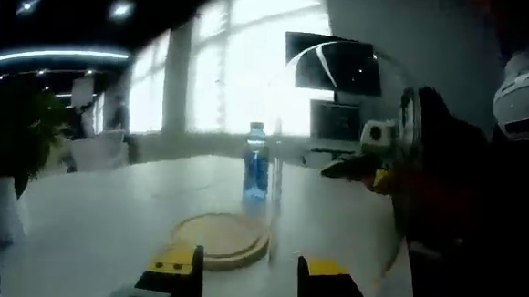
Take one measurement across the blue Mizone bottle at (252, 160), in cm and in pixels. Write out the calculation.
Physical size ~ 6.6 cm
Edge pixels: (244, 160), (268, 161)
Size in the image = sqrt((268 - 244)**2 + (161 - 160)**2) = 24 px
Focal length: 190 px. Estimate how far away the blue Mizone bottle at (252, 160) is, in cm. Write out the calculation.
Depth = focal length * physical size / size in the image = 190 * 6.6 / 24 = 52.2 cm
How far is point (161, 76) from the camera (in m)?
2.58
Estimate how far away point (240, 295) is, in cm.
19.4
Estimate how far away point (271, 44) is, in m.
1.52
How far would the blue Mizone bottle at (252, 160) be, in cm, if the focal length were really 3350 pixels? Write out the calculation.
Depth = focal length * physical size / size in the image = 3350 * 6.6 / 24 = 921.2 cm
